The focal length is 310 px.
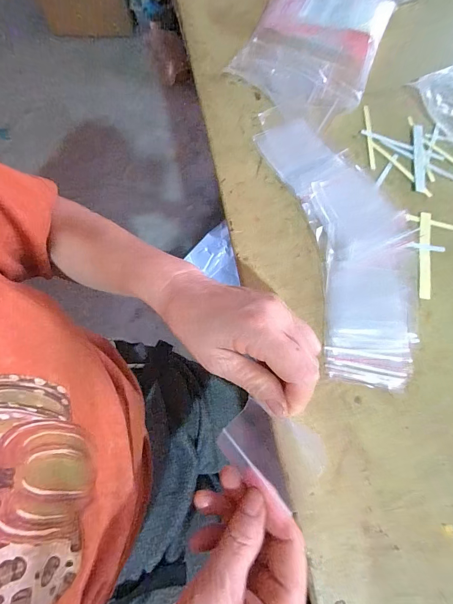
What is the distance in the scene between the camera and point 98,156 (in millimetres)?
1345

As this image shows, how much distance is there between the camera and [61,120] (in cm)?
138.2

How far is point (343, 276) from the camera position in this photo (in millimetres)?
316

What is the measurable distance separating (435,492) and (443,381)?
0.093 meters

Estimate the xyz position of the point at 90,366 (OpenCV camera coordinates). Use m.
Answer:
(-0.119, 0.056, 0.271)

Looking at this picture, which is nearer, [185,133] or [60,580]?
[60,580]

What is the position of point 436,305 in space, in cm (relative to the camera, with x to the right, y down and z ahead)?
(21.0, 0.3, 31.2)

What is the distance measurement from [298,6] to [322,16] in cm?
3.5

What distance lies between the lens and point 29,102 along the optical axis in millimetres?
1374

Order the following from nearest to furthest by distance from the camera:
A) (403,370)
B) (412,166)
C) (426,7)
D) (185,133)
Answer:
1. (403,370)
2. (412,166)
3. (426,7)
4. (185,133)

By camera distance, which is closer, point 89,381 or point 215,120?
point 89,381

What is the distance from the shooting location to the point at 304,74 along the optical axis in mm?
389

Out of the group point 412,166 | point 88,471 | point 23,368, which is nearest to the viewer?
point 23,368

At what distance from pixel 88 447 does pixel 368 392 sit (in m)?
0.244

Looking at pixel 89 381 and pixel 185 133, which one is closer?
pixel 89 381

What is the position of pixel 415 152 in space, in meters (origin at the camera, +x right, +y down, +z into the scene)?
(0.222, -0.176, 0.367)

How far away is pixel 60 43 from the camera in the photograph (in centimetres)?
139.0

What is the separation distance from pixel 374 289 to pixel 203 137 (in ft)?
4.101

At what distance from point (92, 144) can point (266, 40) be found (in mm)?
1186

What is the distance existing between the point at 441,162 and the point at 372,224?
5.00 inches

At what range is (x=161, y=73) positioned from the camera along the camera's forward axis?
4.774 ft

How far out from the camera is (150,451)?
34.5 centimetres

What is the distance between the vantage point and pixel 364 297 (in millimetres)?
307
